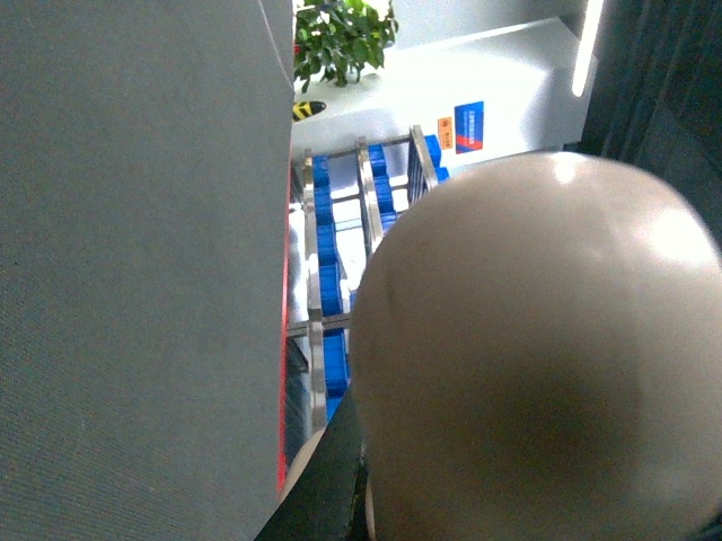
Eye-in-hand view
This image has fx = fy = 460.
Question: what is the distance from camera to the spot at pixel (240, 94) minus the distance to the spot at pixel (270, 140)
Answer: -13.3 cm.

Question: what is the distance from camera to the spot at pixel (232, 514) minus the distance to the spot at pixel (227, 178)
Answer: -18.7 cm.

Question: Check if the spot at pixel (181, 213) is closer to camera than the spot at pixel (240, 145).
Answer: Yes.

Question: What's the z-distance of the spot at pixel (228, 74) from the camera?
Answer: 72.0 cm.

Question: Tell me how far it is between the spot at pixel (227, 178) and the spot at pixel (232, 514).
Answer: 41.9 cm.

